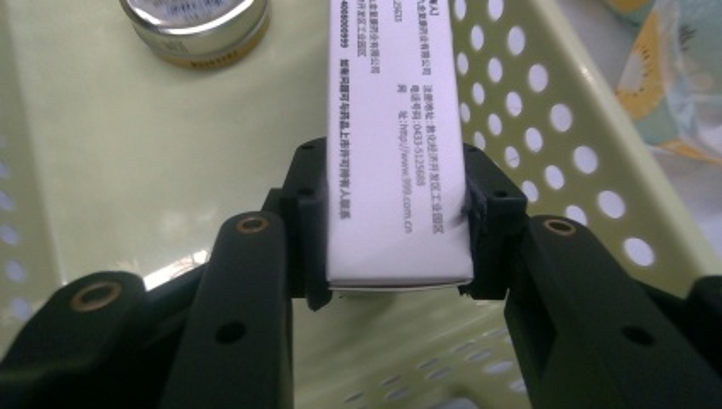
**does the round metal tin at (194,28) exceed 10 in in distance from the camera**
no

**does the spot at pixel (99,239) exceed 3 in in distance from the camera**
yes

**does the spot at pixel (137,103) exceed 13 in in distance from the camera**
no

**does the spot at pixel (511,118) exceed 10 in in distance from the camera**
no

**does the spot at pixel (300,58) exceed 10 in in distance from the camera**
no

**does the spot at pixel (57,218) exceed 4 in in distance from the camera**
yes

